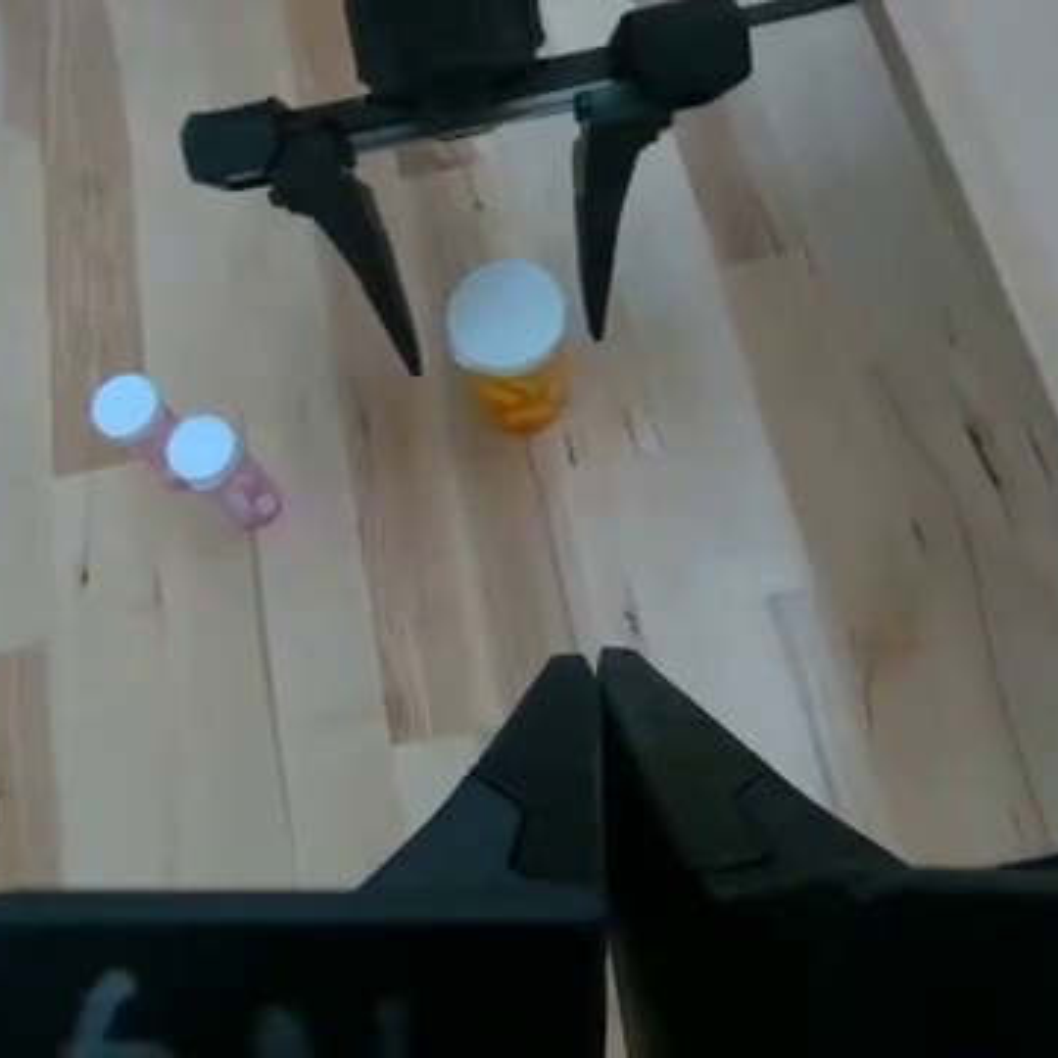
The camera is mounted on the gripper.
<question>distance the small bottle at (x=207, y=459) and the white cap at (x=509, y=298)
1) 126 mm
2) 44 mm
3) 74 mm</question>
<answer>1</answer>
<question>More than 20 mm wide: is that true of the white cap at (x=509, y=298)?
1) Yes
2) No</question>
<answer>1</answer>
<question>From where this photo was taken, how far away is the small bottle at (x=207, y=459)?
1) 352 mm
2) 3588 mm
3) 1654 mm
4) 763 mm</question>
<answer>1</answer>
